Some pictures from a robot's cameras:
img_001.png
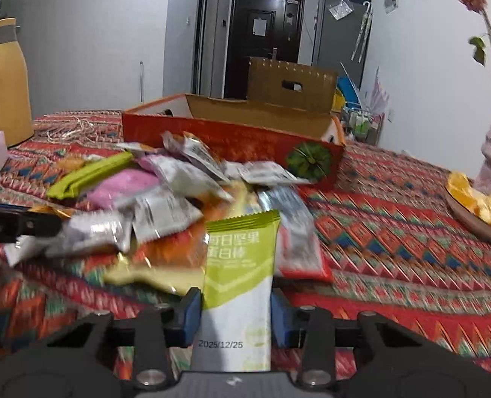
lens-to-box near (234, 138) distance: 1.2 feet
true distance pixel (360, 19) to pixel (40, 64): 12.6 feet
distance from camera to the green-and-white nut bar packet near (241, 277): 0.5 feet
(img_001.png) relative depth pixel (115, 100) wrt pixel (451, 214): 7.8 feet
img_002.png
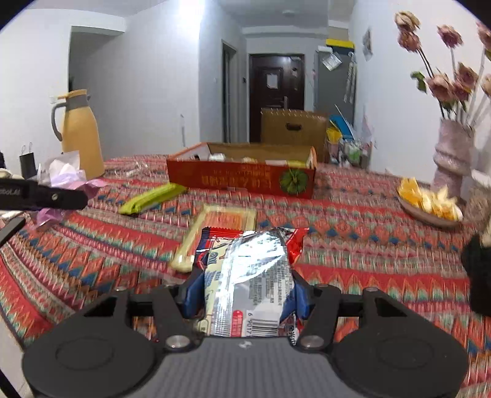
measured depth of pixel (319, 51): 7.5 feet
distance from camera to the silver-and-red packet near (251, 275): 0.4 feet
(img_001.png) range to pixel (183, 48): 9.4 feet
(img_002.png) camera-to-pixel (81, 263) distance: 0.9 feet
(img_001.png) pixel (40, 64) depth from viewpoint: 8.7 feet
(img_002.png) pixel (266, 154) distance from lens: 2.1 feet
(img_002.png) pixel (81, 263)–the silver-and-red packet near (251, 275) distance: 0.9 feet
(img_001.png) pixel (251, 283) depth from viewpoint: 0.5 feet
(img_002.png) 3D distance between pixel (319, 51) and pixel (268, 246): 10.7 feet
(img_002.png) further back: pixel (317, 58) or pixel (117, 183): pixel (317, 58)
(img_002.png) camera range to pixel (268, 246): 0.4 feet
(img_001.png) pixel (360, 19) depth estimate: 7.6 feet
